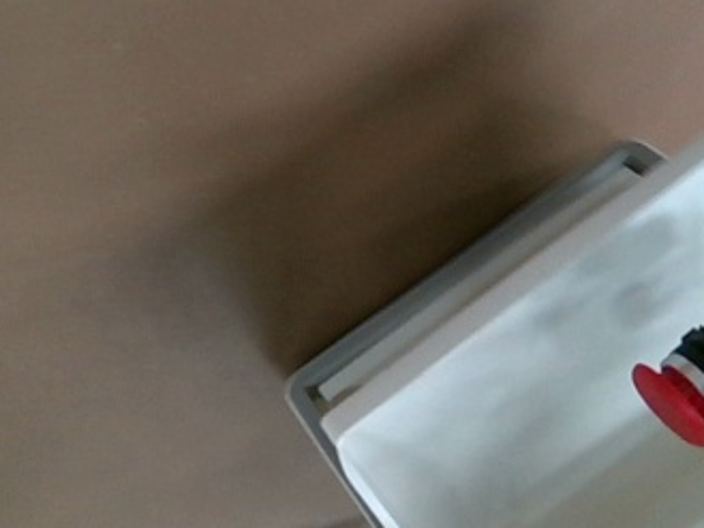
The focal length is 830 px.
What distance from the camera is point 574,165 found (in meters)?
0.539

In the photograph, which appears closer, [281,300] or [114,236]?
[114,236]

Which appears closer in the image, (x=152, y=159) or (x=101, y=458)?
(x=152, y=159)

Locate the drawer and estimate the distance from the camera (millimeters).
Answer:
(525, 402), 466 millimeters

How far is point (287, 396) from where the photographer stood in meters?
0.511

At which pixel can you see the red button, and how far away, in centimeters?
(679, 402), 37.2 centimeters

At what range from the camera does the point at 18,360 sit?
399 millimetres

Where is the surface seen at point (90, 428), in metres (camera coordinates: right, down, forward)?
(-0.148, 0.093, 0.461)

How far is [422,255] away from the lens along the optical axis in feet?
1.697

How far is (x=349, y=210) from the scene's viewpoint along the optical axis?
456 millimetres

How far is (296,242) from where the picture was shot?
450mm

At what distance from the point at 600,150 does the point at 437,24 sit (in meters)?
0.190

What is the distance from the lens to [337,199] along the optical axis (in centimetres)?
44.6

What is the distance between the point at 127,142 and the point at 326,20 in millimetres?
102

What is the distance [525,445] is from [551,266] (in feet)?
0.470

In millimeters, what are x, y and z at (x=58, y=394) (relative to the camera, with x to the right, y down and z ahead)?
(-155, 69, 430)

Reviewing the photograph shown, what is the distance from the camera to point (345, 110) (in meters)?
0.408

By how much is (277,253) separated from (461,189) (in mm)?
121

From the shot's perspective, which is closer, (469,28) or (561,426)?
(469,28)
